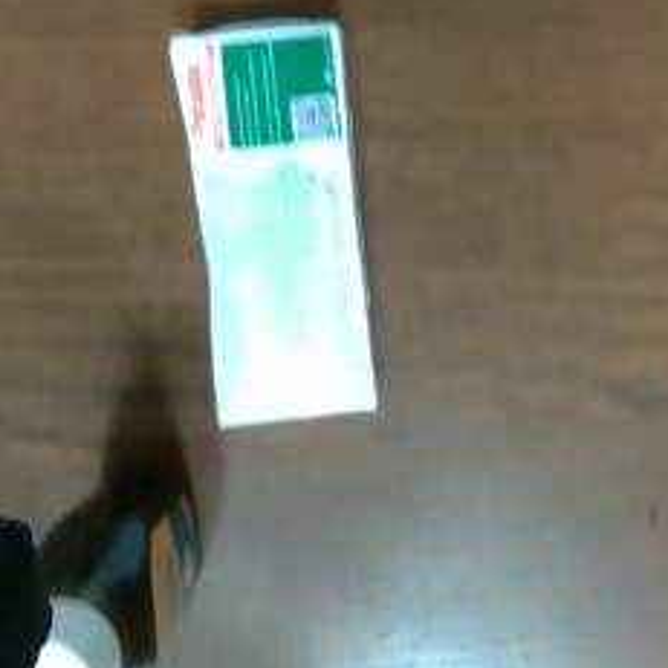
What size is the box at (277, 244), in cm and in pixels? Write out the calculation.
True size ≈ 12.3 cm
Endpoints: (253, 25), (297, 422)
Apparent size = √((297 − 253)² + (422 − 25)²) = 399 px
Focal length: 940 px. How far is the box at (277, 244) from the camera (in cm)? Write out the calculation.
Depth = focal length × true size / apparent size = 940 × 12.3 / 399 = 29.0 cm
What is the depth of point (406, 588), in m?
0.320
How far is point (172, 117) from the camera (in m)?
0.315
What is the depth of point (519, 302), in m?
0.325
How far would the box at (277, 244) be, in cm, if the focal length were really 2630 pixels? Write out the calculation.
Depth = focal length × true size / apparent size = 2630 × 12.3 / 399 = 81.1 cm
